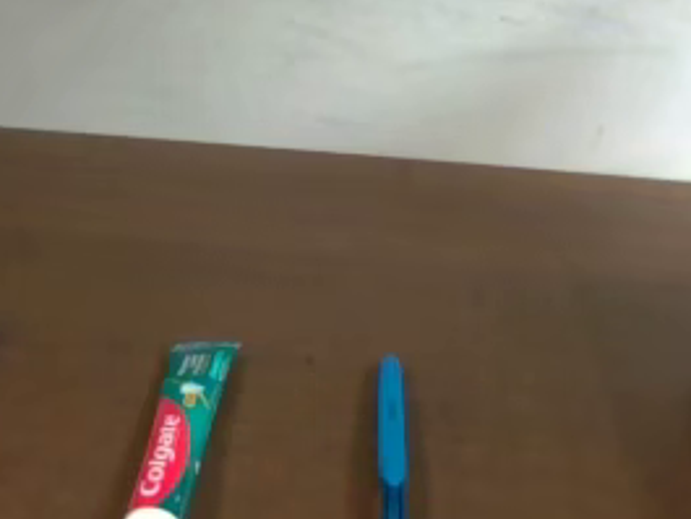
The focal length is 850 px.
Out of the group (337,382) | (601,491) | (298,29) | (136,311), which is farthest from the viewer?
(298,29)

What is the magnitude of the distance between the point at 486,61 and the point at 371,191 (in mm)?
122

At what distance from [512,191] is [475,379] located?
21.9cm

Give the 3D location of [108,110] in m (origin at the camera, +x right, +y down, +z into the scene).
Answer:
(-0.177, -0.111, 0.621)

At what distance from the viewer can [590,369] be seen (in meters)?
0.421

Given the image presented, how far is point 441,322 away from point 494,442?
3.58 inches

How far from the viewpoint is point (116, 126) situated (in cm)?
62.8

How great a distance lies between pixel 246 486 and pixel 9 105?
0.414 metres

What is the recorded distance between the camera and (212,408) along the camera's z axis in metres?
0.350

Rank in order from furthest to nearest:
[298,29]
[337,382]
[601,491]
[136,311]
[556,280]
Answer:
[298,29] → [556,280] → [136,311] → [337,382] → [601,491]

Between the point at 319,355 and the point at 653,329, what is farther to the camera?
the point at 653,329

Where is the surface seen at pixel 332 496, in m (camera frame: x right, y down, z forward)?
(-0.006, 0.093, 0.332)

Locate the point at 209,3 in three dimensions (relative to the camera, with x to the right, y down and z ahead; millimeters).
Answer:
(-94, -176, 578)

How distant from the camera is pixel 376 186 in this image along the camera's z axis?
58.4 centimetres

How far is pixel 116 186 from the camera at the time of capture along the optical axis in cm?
55.5

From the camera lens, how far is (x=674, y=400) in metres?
0.404

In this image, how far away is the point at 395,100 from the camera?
60.8 centimetres

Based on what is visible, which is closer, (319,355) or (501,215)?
(319,355)

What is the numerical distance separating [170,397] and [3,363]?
9.4cm

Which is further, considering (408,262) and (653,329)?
(408,262)

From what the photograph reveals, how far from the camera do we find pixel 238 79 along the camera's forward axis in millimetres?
605

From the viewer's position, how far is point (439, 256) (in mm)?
506

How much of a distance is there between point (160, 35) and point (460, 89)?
0.215 metres
